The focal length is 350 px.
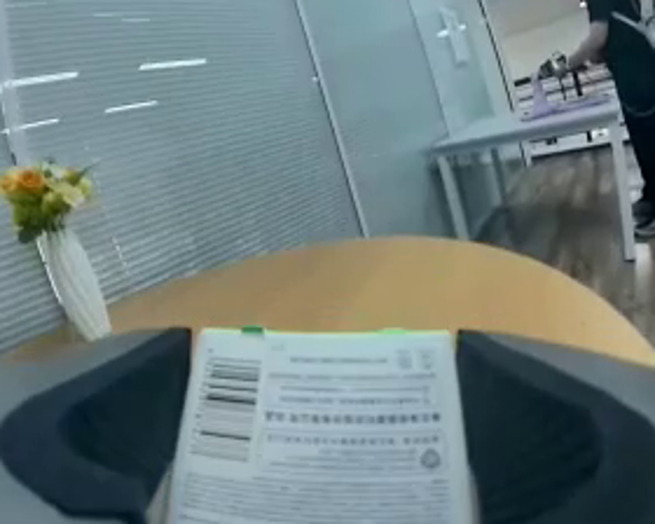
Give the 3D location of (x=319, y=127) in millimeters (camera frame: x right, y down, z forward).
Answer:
(-30, -494, 1238)

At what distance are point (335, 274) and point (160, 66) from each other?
2.482ft

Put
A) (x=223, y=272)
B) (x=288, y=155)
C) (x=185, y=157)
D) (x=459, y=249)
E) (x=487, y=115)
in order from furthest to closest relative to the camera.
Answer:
(x=487, y=115) > (x=288, y=155) > (x=185, y=157) > (x=223, y=272) > (x=459, y=249)

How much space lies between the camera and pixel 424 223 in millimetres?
1761

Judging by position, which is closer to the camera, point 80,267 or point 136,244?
point 80,267

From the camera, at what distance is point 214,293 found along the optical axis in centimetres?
68.2

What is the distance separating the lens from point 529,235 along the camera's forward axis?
6.343 feet

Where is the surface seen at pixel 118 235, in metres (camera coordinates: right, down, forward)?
(-0.514, -0.046, 0.800)

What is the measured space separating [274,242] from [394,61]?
1156 mm

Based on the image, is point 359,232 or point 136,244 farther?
point 359,232

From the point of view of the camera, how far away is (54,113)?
0.66 meters

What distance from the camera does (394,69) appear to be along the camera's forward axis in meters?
1.57

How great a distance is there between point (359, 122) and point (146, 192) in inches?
36.01

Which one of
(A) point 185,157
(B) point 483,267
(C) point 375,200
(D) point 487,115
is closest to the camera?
(B) point 483,267

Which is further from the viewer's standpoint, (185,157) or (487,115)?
(487,115)

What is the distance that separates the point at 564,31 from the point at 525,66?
74.9 cm

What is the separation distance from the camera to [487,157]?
91.82 inches

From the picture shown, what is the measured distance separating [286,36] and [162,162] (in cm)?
68.0

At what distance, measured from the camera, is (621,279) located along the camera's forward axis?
1.27 m

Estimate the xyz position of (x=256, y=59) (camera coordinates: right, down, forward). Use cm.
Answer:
(-24.2, -66.1, 102.4)

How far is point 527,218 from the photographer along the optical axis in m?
2.13

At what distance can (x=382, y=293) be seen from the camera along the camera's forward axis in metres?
0.49

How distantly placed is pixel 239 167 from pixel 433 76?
1.48 meters
